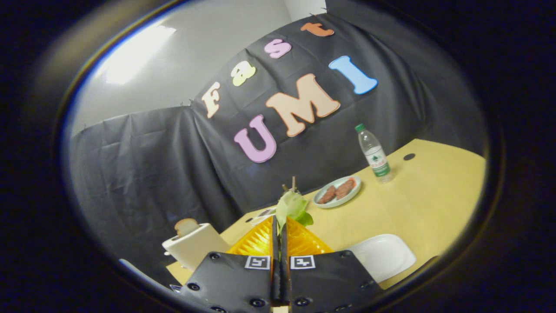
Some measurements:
- toaster pixel: x=195, y=248
- round plate position in the image: x=338, y=192
